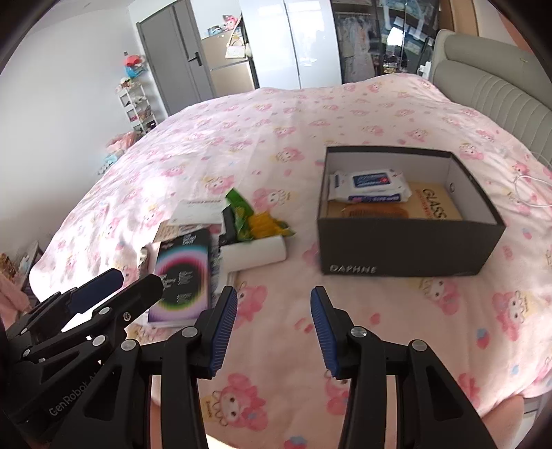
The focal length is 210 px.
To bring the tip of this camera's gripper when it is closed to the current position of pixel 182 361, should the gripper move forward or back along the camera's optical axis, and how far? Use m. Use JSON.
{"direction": "back", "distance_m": 0.069}

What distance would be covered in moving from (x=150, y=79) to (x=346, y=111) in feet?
9.346

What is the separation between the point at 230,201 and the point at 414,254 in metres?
0.310

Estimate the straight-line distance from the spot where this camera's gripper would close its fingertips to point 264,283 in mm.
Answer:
200

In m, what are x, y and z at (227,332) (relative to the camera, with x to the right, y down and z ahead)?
(-0.022, 0.046, 0.093)

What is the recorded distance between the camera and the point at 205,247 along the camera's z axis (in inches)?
14.35

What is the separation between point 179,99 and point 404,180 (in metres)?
3.098

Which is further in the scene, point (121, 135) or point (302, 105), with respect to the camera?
point (121, 135)

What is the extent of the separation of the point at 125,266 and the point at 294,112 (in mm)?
837

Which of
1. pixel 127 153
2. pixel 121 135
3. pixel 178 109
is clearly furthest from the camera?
pixel 178 109

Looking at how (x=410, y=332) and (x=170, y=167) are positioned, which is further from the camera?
(x=170, y=167)

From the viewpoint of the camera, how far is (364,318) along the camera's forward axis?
257 mm

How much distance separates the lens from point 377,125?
0.633 m

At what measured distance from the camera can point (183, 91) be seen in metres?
2.220

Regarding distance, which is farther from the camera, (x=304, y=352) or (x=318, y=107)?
(x=318, y=107)

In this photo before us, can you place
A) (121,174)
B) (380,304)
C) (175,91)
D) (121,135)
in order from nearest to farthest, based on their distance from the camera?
(380,304) < (121,174) < (121,135) < (175,91)

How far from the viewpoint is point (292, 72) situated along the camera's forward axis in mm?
1533

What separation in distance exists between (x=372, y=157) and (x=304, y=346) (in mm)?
382

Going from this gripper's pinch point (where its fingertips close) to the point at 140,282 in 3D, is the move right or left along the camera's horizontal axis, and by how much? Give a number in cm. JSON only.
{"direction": "left", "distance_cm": 8.3}

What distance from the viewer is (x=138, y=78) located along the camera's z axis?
1.754 m

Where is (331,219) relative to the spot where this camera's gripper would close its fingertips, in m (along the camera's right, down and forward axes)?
(0.070, -0.057, 0.124)

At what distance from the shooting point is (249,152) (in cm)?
61.9

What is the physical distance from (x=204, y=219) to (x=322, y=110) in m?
0.735

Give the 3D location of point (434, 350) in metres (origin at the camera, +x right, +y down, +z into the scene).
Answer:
(0.218, 0.154, 0.193)

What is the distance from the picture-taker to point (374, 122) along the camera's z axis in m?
0.657

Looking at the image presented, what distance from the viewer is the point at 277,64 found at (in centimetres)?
148.6

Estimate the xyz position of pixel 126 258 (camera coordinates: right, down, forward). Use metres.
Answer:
(-0.338, 0.052, 0.403)
